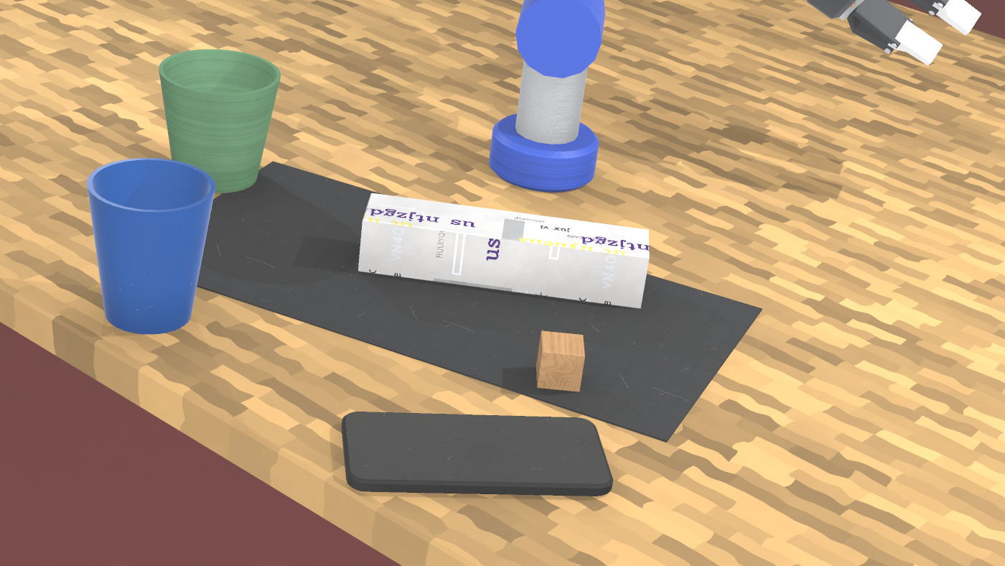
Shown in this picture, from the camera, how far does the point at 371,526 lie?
1.005m

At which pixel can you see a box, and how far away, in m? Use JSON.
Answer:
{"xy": [504, 251], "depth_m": 1.227}

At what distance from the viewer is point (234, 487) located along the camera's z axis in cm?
255.0

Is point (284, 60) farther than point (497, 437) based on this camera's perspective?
Yes

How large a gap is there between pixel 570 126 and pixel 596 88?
222mm

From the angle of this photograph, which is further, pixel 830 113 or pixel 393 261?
pixel 830 113

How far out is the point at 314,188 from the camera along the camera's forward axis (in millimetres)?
1353

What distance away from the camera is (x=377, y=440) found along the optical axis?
104.4 centimetres

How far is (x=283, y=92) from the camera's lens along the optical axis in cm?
151.6

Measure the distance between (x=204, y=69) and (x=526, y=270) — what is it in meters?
0.309

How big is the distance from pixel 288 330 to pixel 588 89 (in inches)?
20.98

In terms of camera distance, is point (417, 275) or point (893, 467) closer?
point (893, 467)

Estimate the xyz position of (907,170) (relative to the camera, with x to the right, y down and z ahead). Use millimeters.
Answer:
(345, -96, 1522)

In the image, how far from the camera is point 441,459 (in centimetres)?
103.4

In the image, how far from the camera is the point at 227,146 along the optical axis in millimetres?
1304

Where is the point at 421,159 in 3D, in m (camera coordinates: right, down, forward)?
(-0.065, -0.098, 1.425)

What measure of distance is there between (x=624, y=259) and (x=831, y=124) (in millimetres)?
445

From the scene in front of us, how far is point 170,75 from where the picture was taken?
1.327 metres
